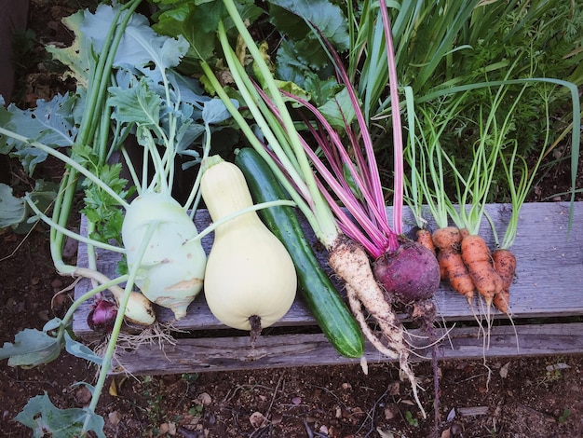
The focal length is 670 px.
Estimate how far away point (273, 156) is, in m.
0.81
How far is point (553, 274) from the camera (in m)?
0.82
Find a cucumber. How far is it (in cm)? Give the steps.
Location: (302, 257)
Edges: (242, 149), (356, 356)
Apparent size = √((356 − 242)² + (356 − 149)²) = 236 px
Physical size ≈ 27.4 cm
Depth = focal length × physical size ÷ apparent size = 670 × 27.4 ÷ 236 = 77.8 cm
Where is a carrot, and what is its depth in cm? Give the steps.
Location: (453, 261)
Edges: (441, 228), (470, 304)
Apparent size = √((470 − 441)² + (304 − 228)²) = 81 px
Physical size ≈ 9.6 cm
Depth = focal length × physical size ÷ apparent size = 670 × 9.6 ÷ 81 = 79.4 cm
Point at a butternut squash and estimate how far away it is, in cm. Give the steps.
Location: (243, 256)
Edges: (217, 156), (260, 331)
Apparent size = √((260 − 217)² + (331 − 156)²) = 180 px
Physical size ≈ 19.8 cm
Depth = focal length × physical size ÷ apparent size = 670 × 19.8 ÷ 180 = 73.7 cm
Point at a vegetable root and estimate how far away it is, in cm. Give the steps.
Location: (372, 303)
Edges: (337, 239), (425, 417)
Apparent size = √((425 − 337)² + (417 − 239)²) = 199 px
Physical size ≈ 22.4 cm
Depth = focal length × physical size ÷ apparent size = 670 × 22.4 ÷ 199 = 75.4 cm
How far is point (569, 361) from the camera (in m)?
1.05
